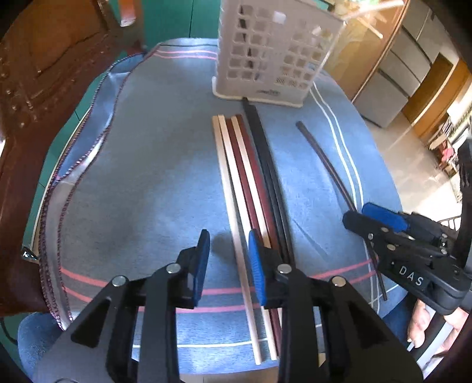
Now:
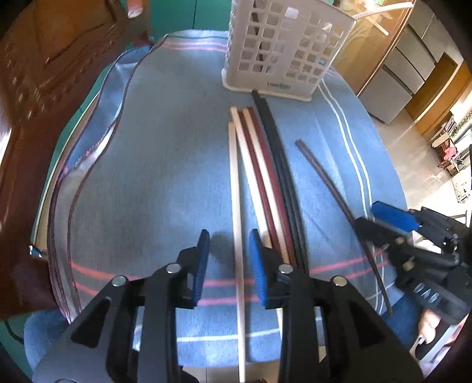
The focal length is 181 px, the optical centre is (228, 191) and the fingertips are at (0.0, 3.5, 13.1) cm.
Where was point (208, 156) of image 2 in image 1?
[198, 165]
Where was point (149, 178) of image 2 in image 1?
[140, 185]
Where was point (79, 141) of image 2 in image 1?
[70, 151]
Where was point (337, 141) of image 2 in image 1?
[329, 147]
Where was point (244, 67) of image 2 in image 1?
[233, 75]
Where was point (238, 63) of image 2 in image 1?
[226, 71]
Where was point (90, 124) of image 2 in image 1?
[82, 134]
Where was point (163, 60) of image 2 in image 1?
[155, 69]
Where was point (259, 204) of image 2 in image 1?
[245, 212]
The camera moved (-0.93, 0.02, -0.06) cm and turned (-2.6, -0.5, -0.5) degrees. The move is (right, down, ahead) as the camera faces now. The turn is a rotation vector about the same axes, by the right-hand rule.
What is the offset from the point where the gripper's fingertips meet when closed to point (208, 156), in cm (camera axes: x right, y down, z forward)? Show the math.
Same point in image 1: (198, 165)
Lens distortion: small
Without the rotation = (198, 165) rotated by (2.6, 0.5, 0.5) degrees = (200, 156)
Disparity in x = 200 - 208 = -8 px, too small to triangulate
Depth by eye ≈ 14.8 cm
Right of the camera = (x - centre x) · depth / focal length = (208 - 228) · 14.8 / 181 = -1.6 cm
Down from the camera = (y - centre y) · depth / focal length = (156 - 191) · 14.8 / 181 = -2.9 cm
Offset = (right, down, depth) - fingertips = (-1.6, -2.9, 14.8) - (0.0, 3.5, 13.1) = (-1.6, -6.4, 1.7) cm
Would the fingertips close on that exact spot? no
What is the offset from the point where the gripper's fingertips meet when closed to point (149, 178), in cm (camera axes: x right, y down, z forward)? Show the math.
Same point in image 1: (140, 185)
Lens distortion: too large to triangulate
Depth by eye ≈ 13.0 cm
Right of the camera ≈ -6.1 cm
Down from the camera ≈ -1.0 cm
Offset = (right, down, depth) - fingertips = (-6.1, -1.0, 13.0) - (0.0, 3.5, 13.1) = (-6.1, -4.5, -0.1) cm
Would the fingertips close on that exact spot? no
